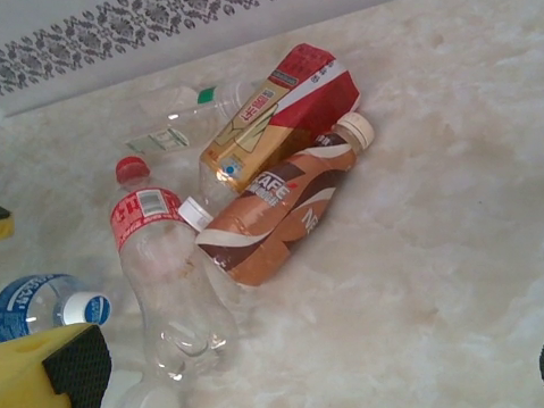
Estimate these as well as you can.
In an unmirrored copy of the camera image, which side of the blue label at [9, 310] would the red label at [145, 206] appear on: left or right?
right
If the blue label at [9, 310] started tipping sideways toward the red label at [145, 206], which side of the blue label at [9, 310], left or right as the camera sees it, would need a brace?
right
